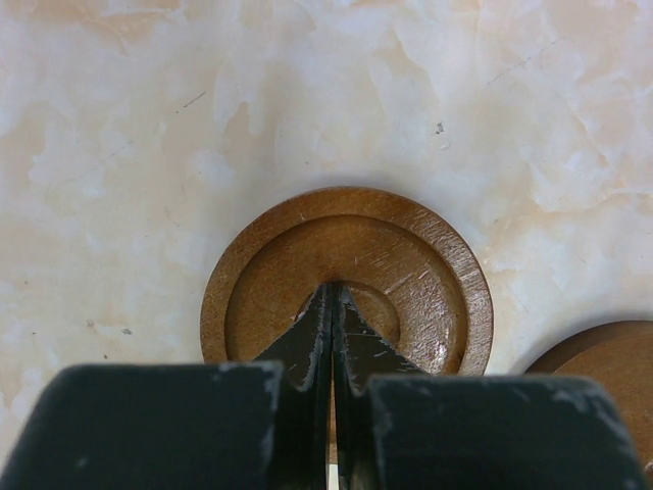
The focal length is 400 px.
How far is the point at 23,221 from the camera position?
0.15 metres

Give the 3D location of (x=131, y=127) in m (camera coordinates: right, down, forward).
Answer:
(-0.073, -0.043, 0.143)

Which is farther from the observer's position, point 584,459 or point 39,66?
point 39,66

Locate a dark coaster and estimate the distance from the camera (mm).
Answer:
(408,265), 147 mm

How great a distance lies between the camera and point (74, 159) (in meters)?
0.14

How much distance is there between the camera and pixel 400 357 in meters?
0.08

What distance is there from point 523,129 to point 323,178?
0.08m

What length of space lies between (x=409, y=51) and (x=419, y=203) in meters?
0.05

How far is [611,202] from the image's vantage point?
0.15 meters

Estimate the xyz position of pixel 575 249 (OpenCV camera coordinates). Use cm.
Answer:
(9.7, 0.2, 15.6)

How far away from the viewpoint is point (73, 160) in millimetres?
145

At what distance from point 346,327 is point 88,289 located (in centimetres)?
11.1

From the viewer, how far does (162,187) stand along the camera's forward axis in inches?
5.81

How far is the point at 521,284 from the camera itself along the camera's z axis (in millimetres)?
158

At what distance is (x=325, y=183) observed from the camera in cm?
14.9

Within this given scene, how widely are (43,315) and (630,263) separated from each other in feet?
0.77
